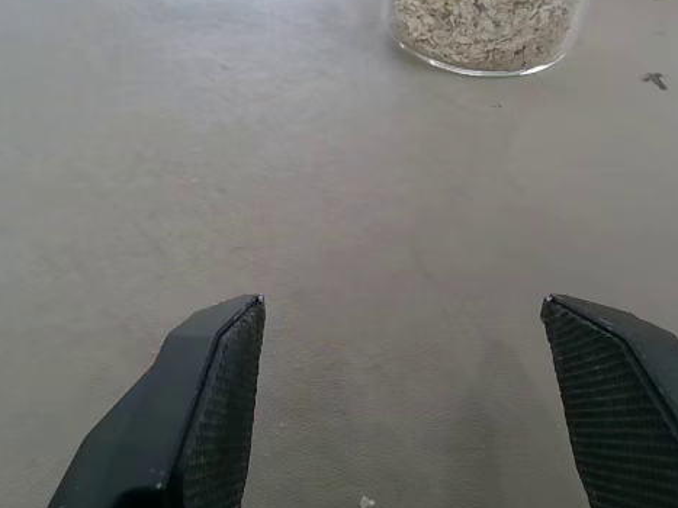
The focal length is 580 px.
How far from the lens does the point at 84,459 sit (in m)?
0.062

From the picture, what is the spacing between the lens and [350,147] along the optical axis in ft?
0.528

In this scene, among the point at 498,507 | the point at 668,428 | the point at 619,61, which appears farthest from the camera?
the point at 619,61

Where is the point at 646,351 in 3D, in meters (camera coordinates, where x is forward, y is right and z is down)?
(0.072, 0.039, 0.013)

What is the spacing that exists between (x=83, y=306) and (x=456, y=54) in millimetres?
132

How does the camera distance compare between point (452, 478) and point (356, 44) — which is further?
point (356, 44)

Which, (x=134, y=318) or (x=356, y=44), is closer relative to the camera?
(x=134, y=318)

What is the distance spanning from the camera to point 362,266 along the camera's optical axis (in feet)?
0.436

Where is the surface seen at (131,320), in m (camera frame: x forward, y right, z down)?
(0.124, -0.045, 0.014)

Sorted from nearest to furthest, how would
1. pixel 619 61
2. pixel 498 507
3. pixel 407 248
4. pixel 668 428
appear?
1. pixel 668 428
2. pixel 498 507
3. pixel 407 248
4. pixel 619 61

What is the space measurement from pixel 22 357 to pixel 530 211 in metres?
0.121

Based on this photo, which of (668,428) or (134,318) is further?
(134,318)

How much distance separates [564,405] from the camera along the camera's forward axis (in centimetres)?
10.0

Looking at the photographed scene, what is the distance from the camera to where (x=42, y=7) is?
20.5cm

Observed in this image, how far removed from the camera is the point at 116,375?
115 mm

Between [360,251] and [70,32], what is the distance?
0.444ft

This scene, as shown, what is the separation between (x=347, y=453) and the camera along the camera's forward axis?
0.341ft

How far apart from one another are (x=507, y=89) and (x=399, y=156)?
0.158ft

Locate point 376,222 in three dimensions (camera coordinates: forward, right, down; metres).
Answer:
(0.142, 0.009, -0.008)

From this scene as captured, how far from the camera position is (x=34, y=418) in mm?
108

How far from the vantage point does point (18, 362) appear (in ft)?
0.380

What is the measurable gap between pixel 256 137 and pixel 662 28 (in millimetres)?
149
